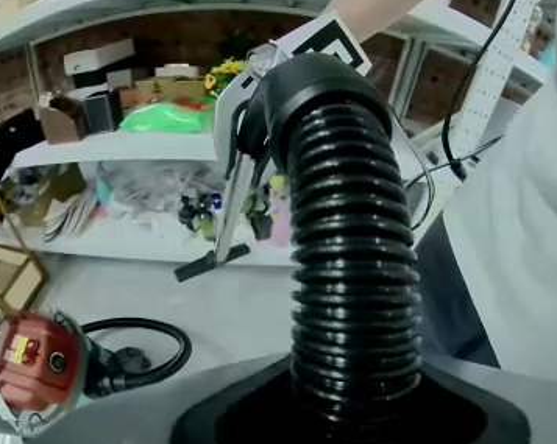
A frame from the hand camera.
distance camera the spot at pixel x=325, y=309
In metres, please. 0.071
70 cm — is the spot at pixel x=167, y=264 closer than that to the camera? no
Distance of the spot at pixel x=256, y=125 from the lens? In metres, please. 0.254
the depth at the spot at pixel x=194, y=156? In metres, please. 0.626
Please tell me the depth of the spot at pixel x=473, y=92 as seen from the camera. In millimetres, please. 433
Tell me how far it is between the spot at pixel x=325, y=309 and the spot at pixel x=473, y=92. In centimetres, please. 70.0
